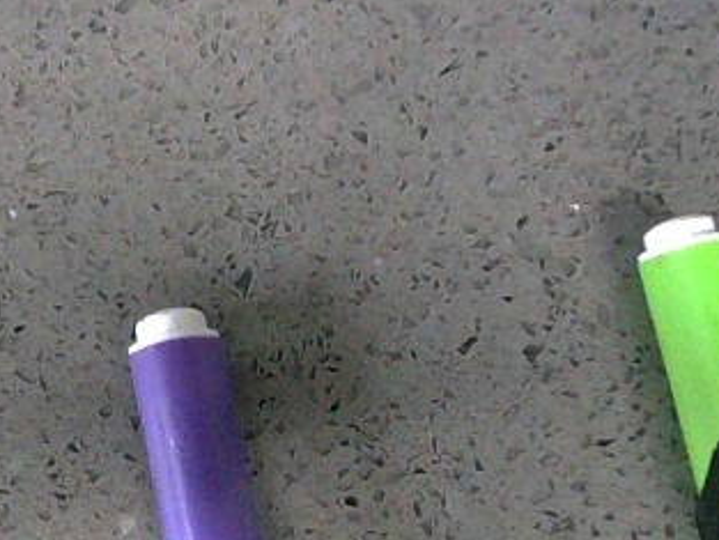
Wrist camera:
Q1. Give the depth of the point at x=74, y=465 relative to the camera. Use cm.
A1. The depth is 15.1 centimetres.

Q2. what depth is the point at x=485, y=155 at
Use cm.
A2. That's 17.2 centimetres.

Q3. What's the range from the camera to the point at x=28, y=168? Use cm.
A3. Looks like 16.4 centimetres.

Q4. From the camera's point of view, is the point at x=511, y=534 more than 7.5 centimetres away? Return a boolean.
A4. true

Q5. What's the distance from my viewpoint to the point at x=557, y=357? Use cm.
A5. It's roughly 16.4 centimetres from the lens.

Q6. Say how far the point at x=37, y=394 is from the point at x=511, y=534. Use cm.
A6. Around 8.3 centimetres, point to point.

